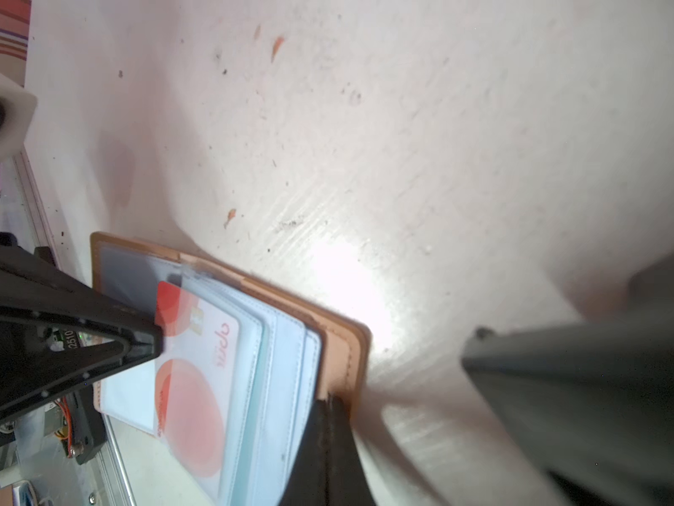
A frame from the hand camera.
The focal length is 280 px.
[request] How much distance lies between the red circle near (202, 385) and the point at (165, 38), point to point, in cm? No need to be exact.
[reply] The distance is about 16 cm.
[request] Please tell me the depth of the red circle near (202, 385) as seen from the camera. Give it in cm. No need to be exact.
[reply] The camera is 13 cm from the red circle near (202, 385).
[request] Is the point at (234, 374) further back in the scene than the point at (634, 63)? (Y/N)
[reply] Y
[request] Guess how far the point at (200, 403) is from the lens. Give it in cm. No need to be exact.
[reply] The depth is 13 cm.
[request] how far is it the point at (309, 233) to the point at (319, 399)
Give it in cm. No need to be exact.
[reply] About 5 cm, straight-line.
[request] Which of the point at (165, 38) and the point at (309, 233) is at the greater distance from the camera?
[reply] The point at (165, 38) is the farther one.
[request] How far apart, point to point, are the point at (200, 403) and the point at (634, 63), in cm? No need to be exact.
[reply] Around 17 cm, point to point.
